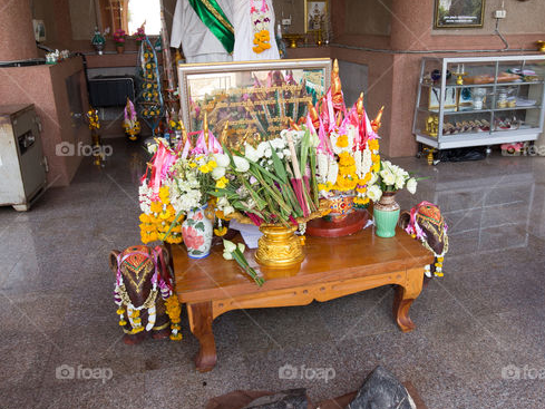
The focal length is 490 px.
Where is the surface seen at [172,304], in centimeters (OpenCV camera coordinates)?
(-56, 56, 281)

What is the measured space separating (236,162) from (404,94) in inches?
174

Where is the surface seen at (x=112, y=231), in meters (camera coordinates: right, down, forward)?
(-1.37, 0.22, 4.27)

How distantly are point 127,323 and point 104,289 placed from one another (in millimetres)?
615

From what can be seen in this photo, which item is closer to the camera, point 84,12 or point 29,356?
point 29,356

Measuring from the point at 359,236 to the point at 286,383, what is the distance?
913mm

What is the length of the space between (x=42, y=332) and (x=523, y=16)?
6.88 m

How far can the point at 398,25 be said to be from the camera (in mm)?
6080

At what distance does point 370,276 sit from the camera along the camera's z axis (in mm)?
2630

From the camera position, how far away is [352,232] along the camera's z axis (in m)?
2.90

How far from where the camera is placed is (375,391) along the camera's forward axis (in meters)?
2.24

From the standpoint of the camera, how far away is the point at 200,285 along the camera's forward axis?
2.41 meters

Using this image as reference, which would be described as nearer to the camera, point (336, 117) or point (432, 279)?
point (336, 117)

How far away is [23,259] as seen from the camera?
3.85 meters

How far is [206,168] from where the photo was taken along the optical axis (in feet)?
7.70

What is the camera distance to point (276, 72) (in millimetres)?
3534

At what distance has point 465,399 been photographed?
235 cm

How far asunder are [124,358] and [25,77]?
3.62 m

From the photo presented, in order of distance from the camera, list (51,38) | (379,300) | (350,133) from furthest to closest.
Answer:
(51,38) → (379,300) → (350,133)

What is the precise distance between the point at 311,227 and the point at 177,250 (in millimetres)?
777

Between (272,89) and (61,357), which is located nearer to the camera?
(61,357)

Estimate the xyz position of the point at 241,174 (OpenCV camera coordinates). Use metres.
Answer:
(-0.15, -0.15, 2.44)

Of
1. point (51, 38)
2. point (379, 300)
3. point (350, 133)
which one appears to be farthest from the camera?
point (51, 38)
